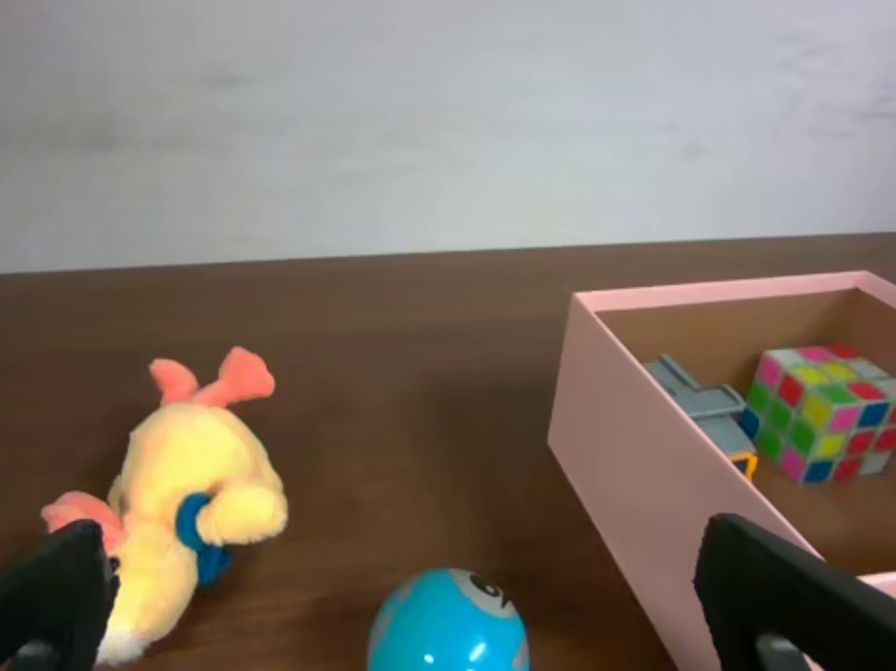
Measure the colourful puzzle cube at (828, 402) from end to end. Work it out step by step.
True size ≈ 8.3 cm
Edge pixels: (788, 474), (857, 353)
Apparent size = √((857 − 788)² + (474 − 353)²) = 139 px
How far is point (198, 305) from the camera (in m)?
0.532
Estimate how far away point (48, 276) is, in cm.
57.7
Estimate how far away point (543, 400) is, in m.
0.421
